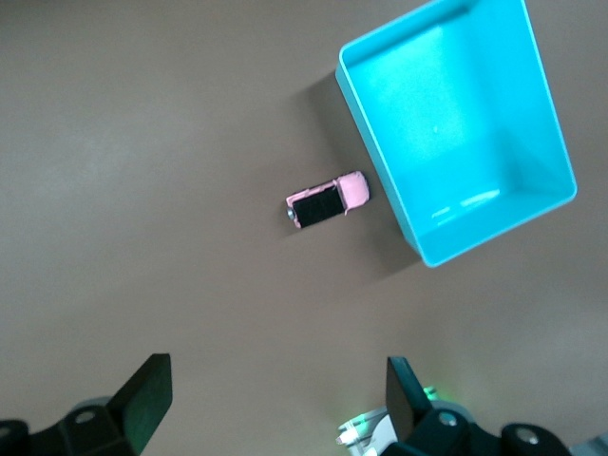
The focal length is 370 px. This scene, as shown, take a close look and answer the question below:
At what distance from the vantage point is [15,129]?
1.734 feet

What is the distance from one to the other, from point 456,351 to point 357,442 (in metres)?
0.25

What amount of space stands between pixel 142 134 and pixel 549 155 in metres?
0.60

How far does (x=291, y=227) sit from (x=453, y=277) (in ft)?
0.98

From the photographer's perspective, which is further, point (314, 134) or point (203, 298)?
point (203, 298)

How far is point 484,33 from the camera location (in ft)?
1.70

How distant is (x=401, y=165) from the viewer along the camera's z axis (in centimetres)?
59.2

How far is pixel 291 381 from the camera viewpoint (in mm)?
660

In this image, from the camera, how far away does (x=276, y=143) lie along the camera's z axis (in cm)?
56.7

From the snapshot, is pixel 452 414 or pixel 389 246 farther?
pixel 389 246

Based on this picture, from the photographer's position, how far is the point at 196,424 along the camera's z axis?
661 millimetres

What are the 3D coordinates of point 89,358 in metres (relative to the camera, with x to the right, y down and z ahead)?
(-0.366, 0.218, 0.615)

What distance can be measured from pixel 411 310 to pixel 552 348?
0.30 m

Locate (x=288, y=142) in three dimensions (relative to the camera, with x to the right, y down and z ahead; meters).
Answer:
(-0.028, -0.135, 0.568)

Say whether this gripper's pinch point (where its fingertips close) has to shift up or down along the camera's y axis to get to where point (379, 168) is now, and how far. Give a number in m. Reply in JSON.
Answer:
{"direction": "up", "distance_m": 0.151}

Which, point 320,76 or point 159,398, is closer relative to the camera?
point 159,398

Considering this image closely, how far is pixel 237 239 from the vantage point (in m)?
0.59

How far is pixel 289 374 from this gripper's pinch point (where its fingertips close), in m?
0.53

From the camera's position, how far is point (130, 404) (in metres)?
0.12

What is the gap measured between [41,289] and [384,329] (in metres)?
0.57

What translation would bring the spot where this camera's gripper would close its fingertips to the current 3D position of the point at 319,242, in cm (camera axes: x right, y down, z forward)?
(3.3, -3.8, 44.4)

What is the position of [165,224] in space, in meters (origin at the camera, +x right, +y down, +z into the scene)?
(-0.221, -0.008, 0.578)

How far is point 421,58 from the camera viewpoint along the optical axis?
0.56 m

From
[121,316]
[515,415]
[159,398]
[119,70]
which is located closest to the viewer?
[159,398]

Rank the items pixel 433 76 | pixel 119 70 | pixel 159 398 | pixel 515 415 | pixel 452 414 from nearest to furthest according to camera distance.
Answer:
1. pixel 452 414
2. pixel 159 398
3. pixel 119 70
4. pixel 433 76
5. pixel 515 415

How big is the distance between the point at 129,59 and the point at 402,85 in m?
0.40

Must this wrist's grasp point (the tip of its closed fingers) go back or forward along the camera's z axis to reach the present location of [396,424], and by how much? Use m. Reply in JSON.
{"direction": "back", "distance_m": 0.034}
